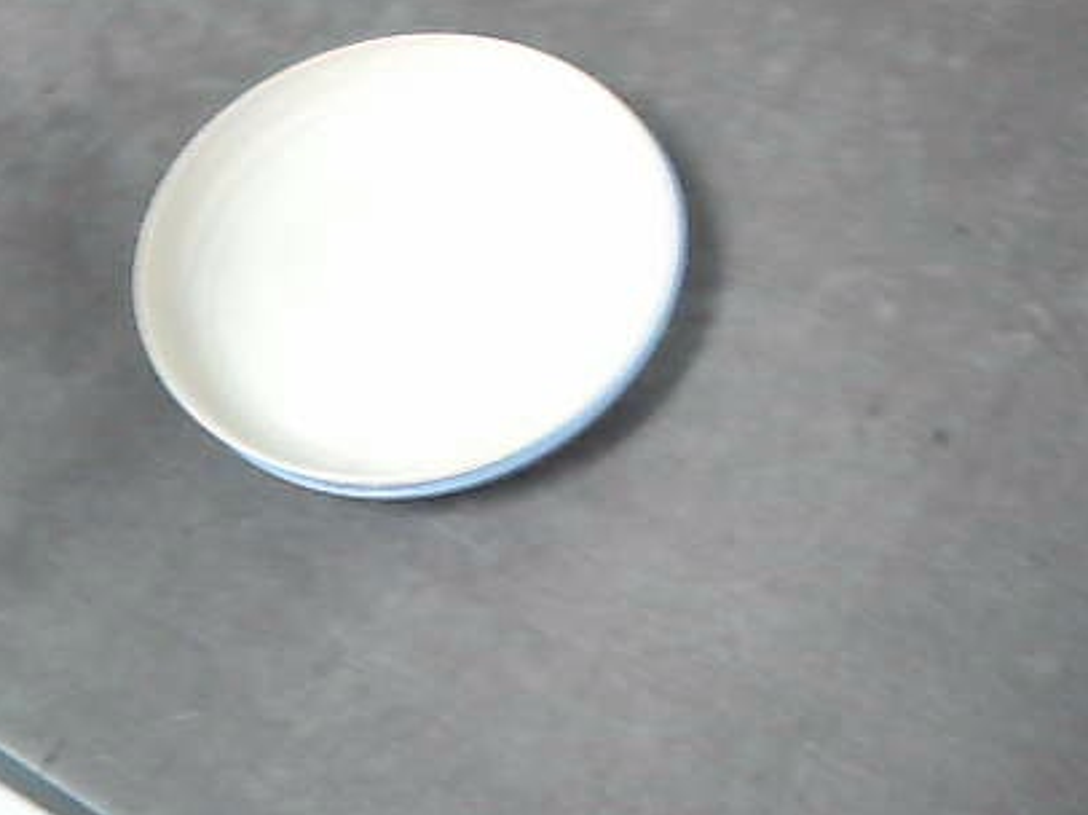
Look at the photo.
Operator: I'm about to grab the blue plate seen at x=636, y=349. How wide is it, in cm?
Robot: Somewhere near 20.0 cm.
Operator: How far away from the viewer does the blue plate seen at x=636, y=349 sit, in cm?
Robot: The camera is 42.2 cm from the blue plate seen at x=636, y=349.
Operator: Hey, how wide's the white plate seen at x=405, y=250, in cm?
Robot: About 20.0 cm, judging by the image.
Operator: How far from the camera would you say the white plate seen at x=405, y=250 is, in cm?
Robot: Close to 47.8 cm.
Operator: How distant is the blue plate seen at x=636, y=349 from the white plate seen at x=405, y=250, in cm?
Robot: 11.4 cm or so.
